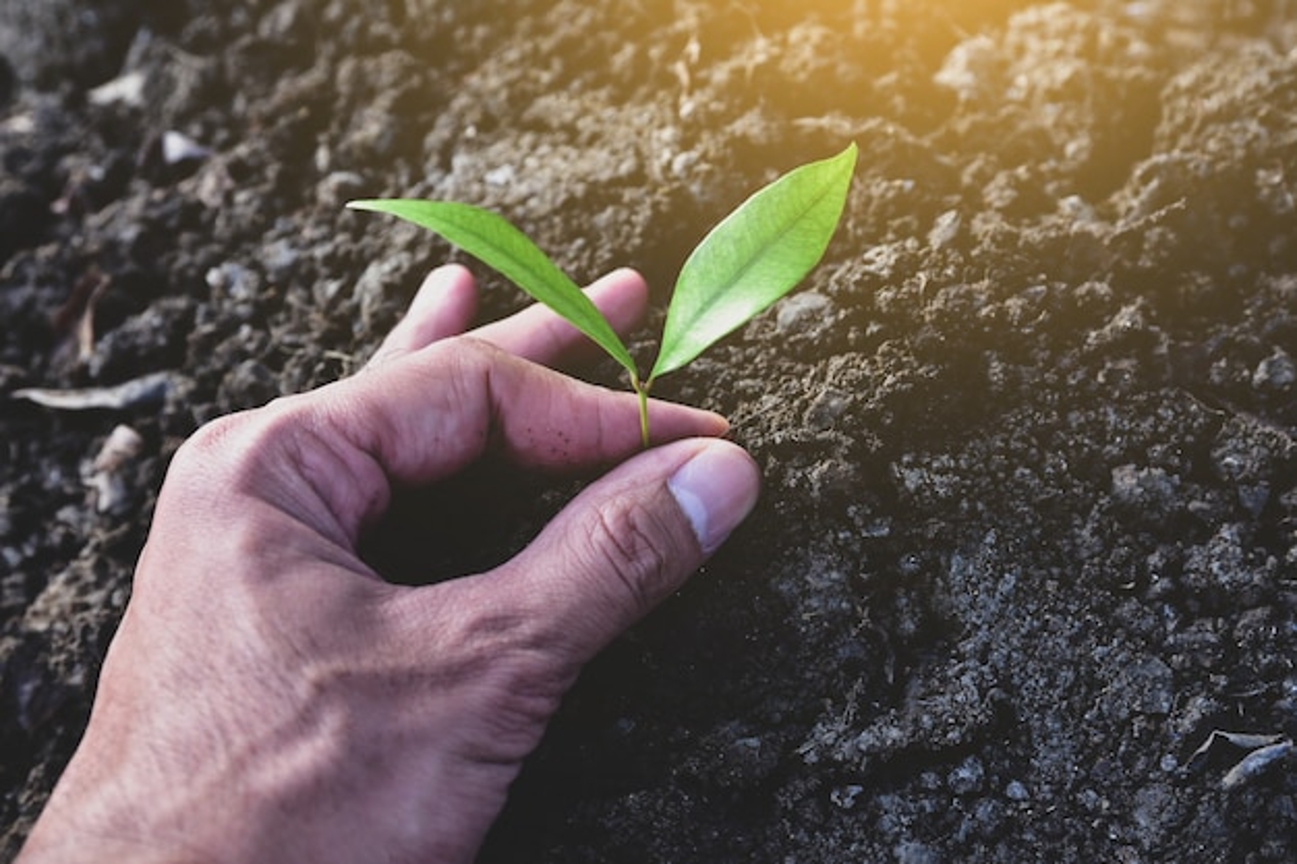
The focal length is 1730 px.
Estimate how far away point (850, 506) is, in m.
0.377
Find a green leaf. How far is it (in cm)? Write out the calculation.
Pixel: (510, 262)
Opposite edges: (351, 202), (637, 373)
Apparent size = sqrt((637 - 351)^2 + (373 - 202)^2) = 333 px
True size: about 6.7 cm
Depth = focal length * true size / apparent size = 1730 * 6.7 / 333 = 34.8 cm
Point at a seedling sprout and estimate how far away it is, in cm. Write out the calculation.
Pixel: (701, 280)
Opposite edges: (349, 206), (821, 255)
Apparent size = sqrt((821 - 349)^2 + (255 - 206)^2) = 475 px
True size: about 9.5 cm
Depth = focal length * true size / apparent size = 1730 * 9.5 / 475 = 34.6 cm
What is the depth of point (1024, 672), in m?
0.362
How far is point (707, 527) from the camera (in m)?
0.344
